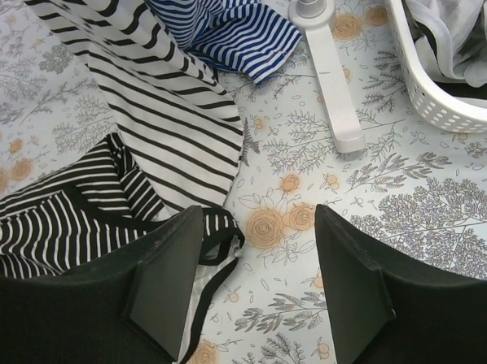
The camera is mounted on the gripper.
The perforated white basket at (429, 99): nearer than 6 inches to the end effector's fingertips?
no
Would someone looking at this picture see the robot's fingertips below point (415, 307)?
No.
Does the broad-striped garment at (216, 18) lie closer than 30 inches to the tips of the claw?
yes
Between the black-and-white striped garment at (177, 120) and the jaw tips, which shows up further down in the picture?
In the picture, the jaw tips appear further down.
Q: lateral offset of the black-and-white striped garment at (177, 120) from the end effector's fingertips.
That's 3.8 inches left.
